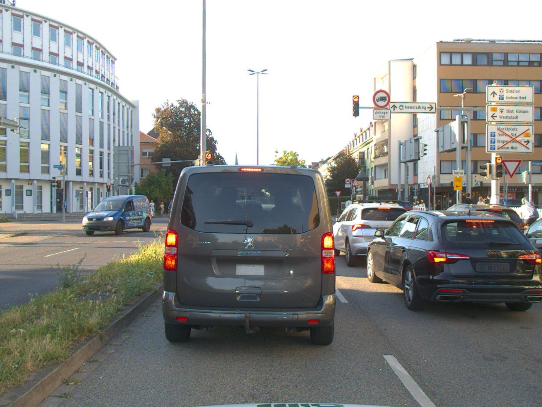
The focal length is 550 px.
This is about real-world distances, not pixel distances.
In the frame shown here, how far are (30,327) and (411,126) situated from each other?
65194mm

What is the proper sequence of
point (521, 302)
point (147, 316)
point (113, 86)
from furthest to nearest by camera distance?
point (113, 86)
point (521, 302)
point (147, 316)

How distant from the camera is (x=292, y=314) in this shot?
536cm

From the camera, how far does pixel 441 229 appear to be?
7682 mm

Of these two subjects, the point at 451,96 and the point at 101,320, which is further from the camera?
the point at 451,96

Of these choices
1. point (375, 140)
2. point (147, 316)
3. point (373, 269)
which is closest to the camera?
point (147, 316)

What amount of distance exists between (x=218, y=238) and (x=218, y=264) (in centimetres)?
25

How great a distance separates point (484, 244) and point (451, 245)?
1.41ft

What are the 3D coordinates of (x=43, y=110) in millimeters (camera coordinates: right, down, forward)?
(-25234, -9839, 60617)

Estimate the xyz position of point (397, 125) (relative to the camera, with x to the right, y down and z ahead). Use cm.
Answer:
(1547, -914, 6702)

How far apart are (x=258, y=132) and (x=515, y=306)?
49.1 metres

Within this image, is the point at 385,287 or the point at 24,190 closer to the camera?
the point at 385,287

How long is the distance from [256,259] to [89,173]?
65.4 metres

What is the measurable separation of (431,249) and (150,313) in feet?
13.1

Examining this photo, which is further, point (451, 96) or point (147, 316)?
point (451, 96)

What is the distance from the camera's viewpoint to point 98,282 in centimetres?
914

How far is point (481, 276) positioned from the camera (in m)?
7.24

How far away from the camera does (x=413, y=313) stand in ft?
25.6

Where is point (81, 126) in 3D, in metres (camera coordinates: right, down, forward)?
(-22.69, -8.81, 65.64)

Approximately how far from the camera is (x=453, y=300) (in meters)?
7.30

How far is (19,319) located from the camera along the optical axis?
20.4 feet

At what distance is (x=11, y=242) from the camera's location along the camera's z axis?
2208cm

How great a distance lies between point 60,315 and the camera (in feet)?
21.2
